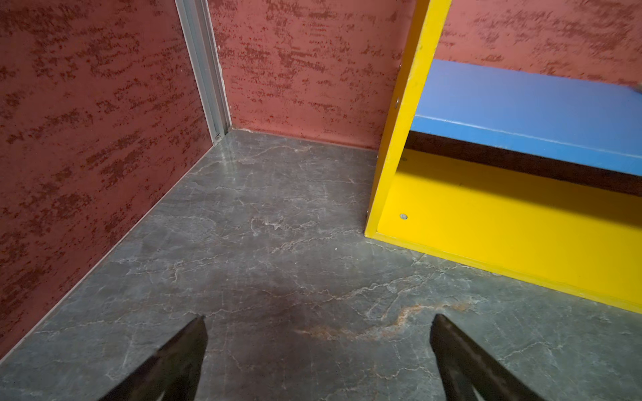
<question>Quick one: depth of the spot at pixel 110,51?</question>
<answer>~10.2 in.</answer>
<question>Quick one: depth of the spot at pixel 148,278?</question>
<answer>~8.7 in.</answer>
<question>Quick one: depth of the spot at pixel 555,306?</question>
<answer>~8.9 in.</answer>
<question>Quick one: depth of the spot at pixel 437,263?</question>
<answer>~10.0 in.</answer>
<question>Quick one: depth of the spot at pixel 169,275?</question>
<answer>~8.9 in.</answer>
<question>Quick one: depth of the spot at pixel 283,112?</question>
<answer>~17.3 in.</answer>
